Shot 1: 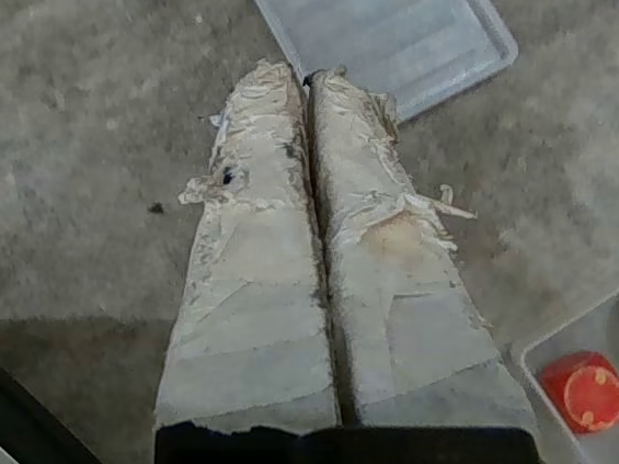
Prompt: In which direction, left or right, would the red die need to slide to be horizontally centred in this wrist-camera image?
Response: Left.

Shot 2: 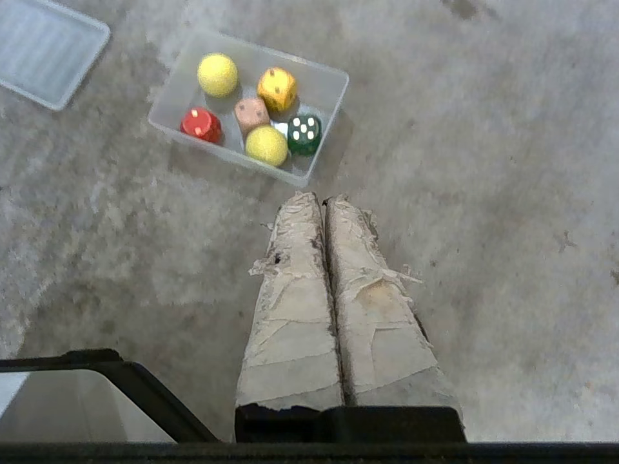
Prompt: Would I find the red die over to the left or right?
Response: Left.

